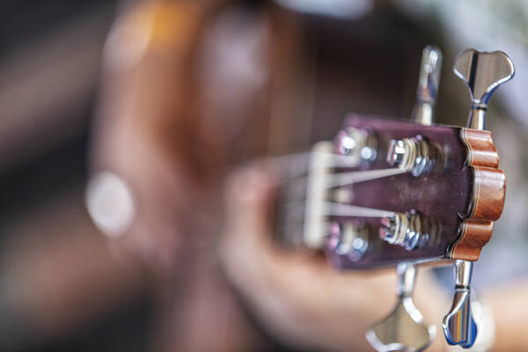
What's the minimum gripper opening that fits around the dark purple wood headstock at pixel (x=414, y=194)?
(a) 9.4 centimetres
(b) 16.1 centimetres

a

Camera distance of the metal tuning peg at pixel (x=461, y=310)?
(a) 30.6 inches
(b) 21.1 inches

b

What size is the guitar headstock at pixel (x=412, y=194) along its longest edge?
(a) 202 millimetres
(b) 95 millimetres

a

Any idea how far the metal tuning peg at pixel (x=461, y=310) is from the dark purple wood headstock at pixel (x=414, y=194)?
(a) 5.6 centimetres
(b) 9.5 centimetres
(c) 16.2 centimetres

b

